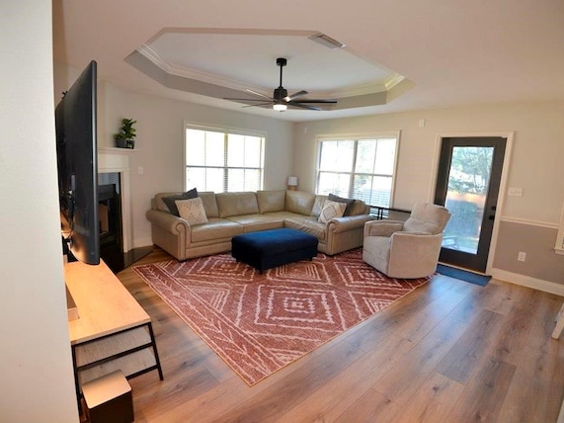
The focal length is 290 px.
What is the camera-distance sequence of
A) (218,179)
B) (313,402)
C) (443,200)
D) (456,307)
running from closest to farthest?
(313,402), (456,307), (443,200), (218,179)

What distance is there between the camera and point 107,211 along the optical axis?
3.83 m

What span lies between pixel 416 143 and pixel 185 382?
4526mm

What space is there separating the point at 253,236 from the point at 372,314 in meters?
1.82

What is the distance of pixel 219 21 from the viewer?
2.02 metres

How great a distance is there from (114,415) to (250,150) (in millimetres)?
4974

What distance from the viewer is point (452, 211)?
4.45 meters

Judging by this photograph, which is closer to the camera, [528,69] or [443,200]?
[528,69]

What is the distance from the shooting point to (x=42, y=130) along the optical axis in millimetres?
873

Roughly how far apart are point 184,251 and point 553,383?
3835 mm

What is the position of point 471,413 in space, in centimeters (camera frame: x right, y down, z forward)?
(116, 124, 179)

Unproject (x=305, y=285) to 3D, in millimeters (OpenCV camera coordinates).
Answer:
(280, 875, 3467)

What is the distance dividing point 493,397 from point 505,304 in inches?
67.9

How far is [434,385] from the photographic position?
1.99 m

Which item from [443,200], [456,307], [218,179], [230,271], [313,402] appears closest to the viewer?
[313,402]

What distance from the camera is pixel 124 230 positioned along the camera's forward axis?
421 cm

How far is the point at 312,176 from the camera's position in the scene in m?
6.33

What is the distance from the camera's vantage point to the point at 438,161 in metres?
4.49

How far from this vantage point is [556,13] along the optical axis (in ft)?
5.58

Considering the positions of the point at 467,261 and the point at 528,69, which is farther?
the point at 467,261

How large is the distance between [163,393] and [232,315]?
97cm

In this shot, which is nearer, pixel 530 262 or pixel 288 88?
pixel 530 262

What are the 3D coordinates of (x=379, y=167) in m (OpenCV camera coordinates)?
(1.76, -0.79, 5.25)
